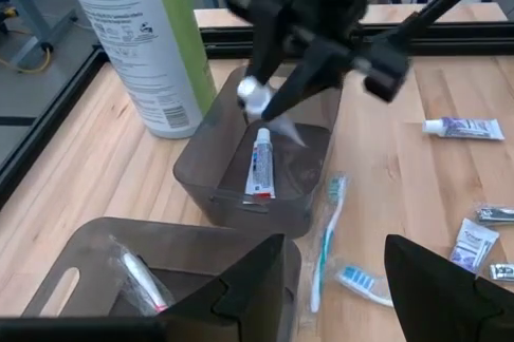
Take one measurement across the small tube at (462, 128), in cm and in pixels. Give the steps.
Actual span ≈ 10.1 cm
Opposite edges: (423, 126), (500, 130)
Span in the image = √((500 − 423)² + (130 − 126)²) = 77 px
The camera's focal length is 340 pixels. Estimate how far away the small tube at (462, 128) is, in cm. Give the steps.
Distance = focal length × actual span / span in the image = 340 × 10.1 / 77 = 44.6 cm
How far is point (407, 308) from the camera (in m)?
0.09
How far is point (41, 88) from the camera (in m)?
2.14
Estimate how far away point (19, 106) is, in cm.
203.7
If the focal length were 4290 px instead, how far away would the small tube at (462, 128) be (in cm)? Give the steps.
Distance = focal length × actual span / span in the image = 4290 × 10.1 / 77 = 562.7 cm
